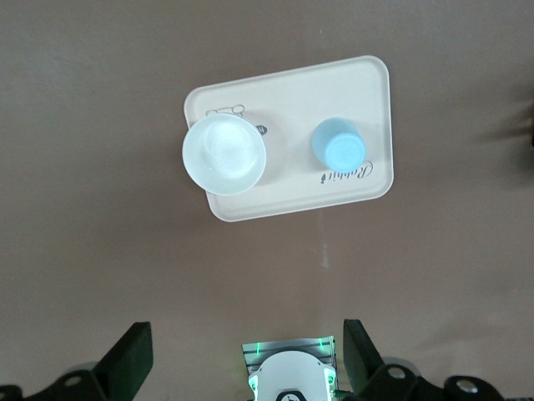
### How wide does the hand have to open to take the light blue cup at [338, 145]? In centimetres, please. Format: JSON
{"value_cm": 6.7}

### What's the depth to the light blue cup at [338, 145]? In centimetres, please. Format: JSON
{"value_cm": 42.6}

